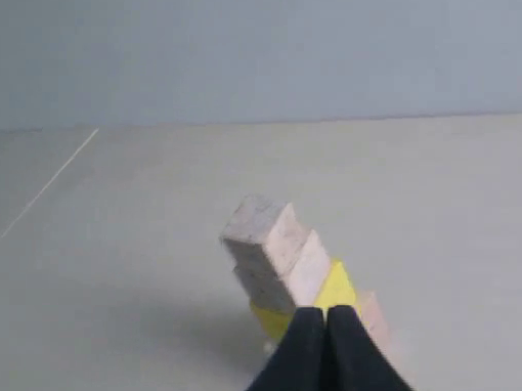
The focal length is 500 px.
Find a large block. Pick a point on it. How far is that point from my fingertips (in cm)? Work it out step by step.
Where the fingertips would meet: at (324, 345), depth ~ 12.0 cm
Large block: at (264, 237), depth ~ 33.4 cm
Ahead = object depth - fingertip depth = 33.4 - 12.0 = 21.4 cm
Right of the fingertips ~ -3.7 cm
Down from the fingertips ~ -1.1 cm
Distance = sqrt(ahead**2 + right**2 + down**2) = sqrt(21.4**2 + (-3.7)**2 + (-1.1)**2) = 21.7 cm
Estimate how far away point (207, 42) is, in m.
0.759
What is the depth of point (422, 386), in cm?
46.6
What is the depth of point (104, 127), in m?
1.028
